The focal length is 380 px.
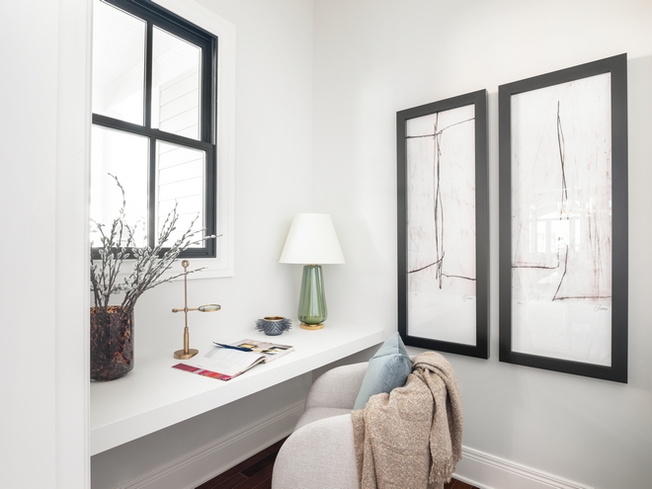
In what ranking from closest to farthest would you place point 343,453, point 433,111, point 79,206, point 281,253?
point 79,206 < point 343,453 < point 433,111 < point 281,253

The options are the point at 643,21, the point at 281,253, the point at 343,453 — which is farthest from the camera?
the point at 281,253

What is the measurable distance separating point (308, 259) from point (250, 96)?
3.22 ft

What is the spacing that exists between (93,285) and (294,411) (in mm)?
1575

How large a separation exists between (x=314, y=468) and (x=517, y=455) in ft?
3.63

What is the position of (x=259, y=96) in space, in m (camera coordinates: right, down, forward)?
(-0.39, -0.86, 2.21)

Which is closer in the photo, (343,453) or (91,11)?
(91,11)

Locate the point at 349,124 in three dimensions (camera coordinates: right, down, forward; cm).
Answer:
(15, -75, 239)

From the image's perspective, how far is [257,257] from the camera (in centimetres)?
221

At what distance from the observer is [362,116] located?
7.64ft

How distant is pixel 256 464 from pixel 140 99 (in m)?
1.94

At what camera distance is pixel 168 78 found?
1.88 m

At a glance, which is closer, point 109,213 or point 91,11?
point 91,11

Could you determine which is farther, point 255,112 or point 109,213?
point 255,112

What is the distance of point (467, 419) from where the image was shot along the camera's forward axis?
194cm

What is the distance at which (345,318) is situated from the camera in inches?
95.5

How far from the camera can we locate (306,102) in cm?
254

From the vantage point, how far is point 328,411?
164 centimetres

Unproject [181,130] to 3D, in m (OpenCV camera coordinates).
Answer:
(-0.73, -0.57, 1.92)

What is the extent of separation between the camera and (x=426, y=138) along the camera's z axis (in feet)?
6.68

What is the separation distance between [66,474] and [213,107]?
1.72m

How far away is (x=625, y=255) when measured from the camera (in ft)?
4.91

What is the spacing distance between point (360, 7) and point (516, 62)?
1.06m
